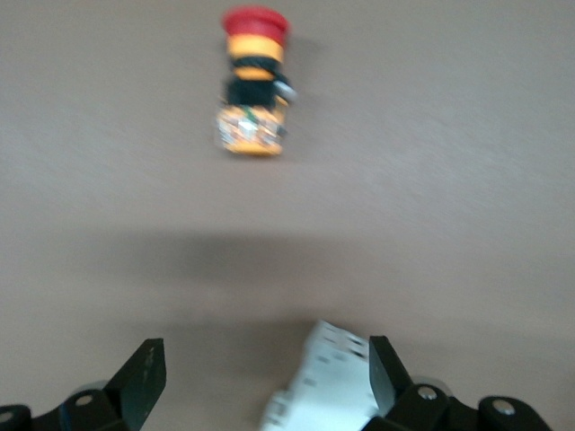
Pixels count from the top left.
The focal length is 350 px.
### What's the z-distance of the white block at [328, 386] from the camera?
The camera is 18.7 cm from the white block at [328, 386].

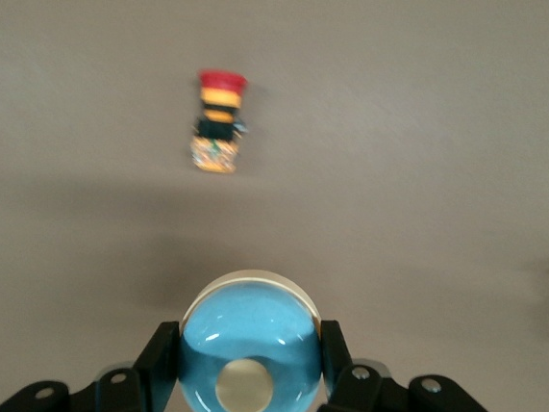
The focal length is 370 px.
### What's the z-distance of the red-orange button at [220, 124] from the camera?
The camera is 29.1 cm from the red-orange button at [220, 124].

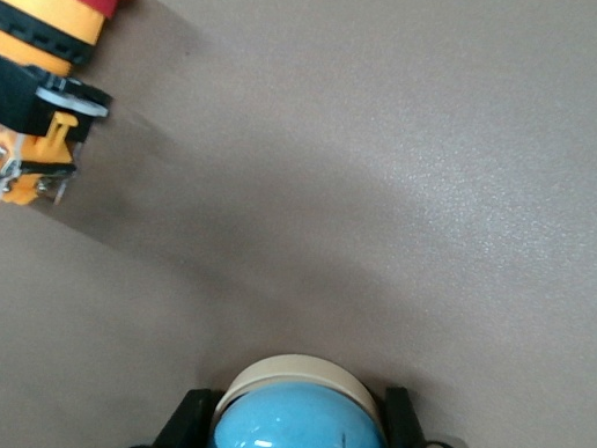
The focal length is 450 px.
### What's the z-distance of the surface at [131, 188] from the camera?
The camera is 15.1 cm from the surface at [131, 188].

